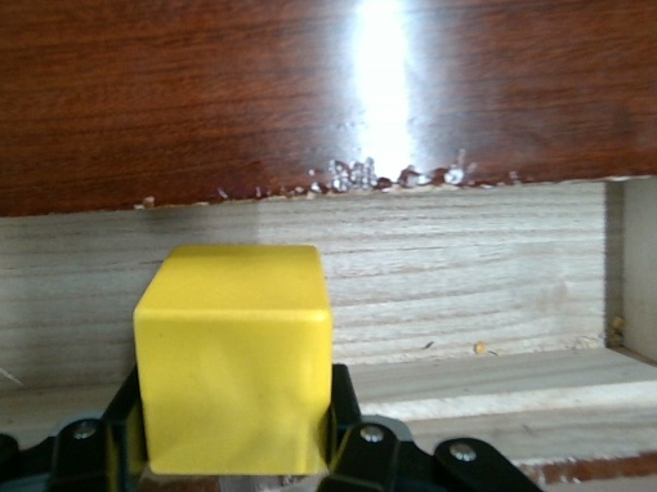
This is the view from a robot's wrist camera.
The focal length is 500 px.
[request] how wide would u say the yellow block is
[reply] That'd be about 1.9 inches.
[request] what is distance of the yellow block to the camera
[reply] Close to 4.8 inches.
